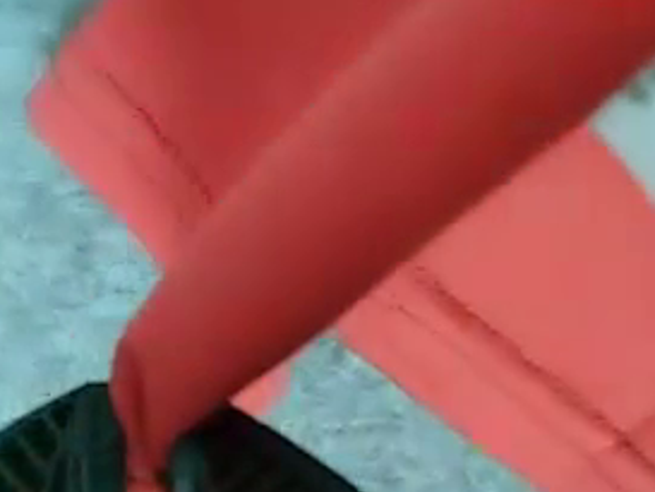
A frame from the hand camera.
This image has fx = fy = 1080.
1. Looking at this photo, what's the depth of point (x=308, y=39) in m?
~0.174 m.
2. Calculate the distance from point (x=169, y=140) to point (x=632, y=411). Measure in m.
~0.089 m.
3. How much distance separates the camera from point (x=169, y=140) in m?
~0.185 m.
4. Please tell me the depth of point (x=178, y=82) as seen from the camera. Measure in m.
~0.181 m.
